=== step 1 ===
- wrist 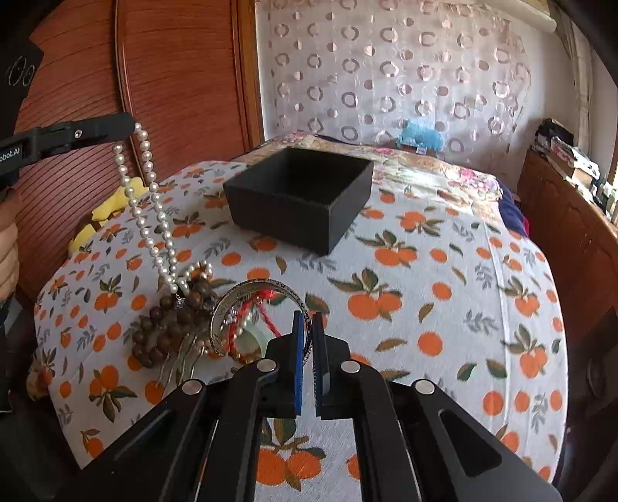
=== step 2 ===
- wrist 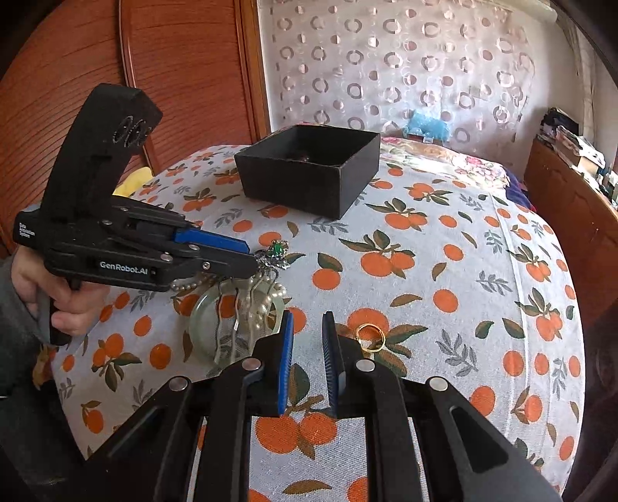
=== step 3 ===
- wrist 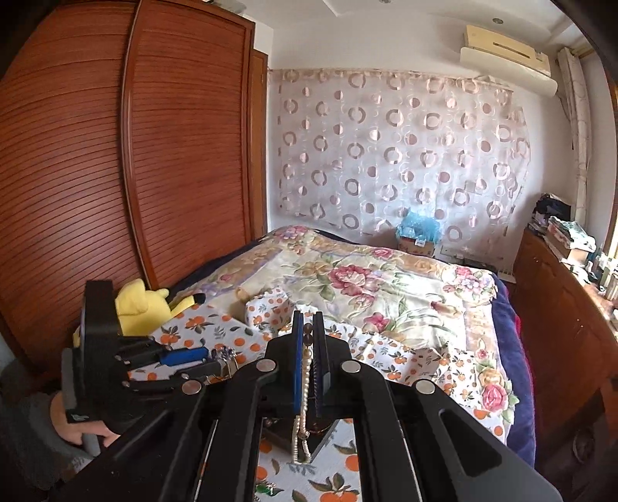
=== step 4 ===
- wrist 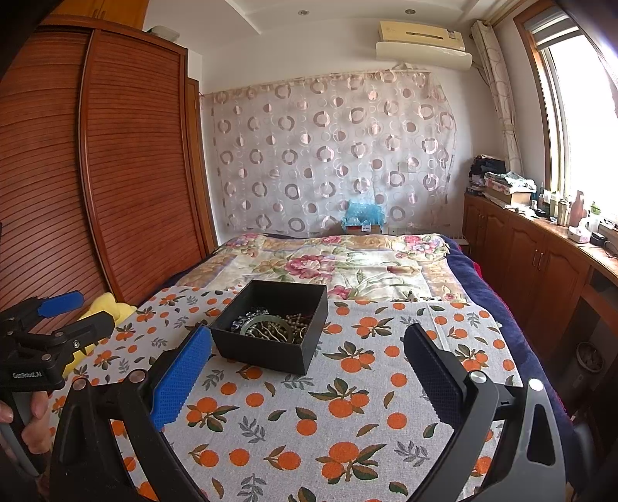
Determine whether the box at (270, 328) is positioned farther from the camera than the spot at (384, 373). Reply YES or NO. YES.
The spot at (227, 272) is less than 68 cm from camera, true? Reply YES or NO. NO.
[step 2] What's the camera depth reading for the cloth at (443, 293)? About 15.8 cm.
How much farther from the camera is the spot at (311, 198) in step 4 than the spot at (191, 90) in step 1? 131.2 cm.
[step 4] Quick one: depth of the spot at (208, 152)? About 206.9 cm.
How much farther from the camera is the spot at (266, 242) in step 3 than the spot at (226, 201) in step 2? 111.3 cm.
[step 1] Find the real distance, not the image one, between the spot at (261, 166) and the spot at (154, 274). About 18.0 cm.
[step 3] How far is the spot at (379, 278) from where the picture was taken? About 114.0 cm.
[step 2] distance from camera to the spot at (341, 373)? About 7.4 cm.
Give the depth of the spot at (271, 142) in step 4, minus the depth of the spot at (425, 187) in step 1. 101.9 cm.
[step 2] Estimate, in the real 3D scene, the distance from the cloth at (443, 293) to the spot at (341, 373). About 12.5 cm.
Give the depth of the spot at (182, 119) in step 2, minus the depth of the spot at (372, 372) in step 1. 74.8 cm.
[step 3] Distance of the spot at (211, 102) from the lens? About 88.3 cm.
